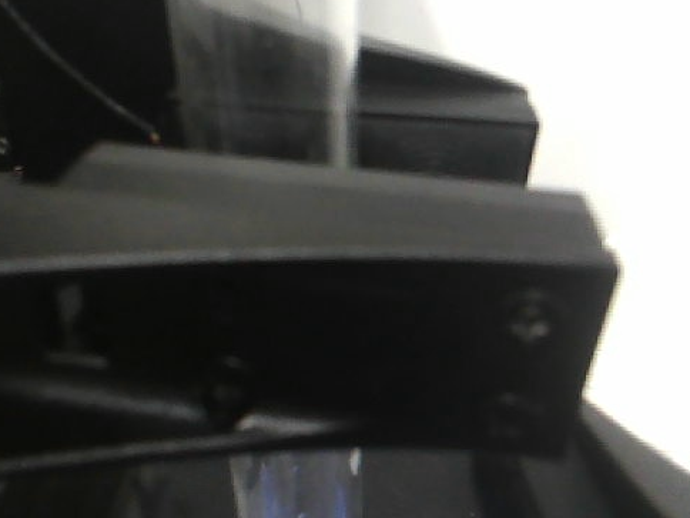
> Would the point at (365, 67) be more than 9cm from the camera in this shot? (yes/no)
Yes.
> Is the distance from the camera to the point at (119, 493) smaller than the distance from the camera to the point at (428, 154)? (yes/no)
Yes.
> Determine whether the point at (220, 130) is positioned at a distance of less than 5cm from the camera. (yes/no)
No.
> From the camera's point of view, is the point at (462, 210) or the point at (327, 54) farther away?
point at (327, 54)
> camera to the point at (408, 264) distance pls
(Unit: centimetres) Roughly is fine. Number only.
6
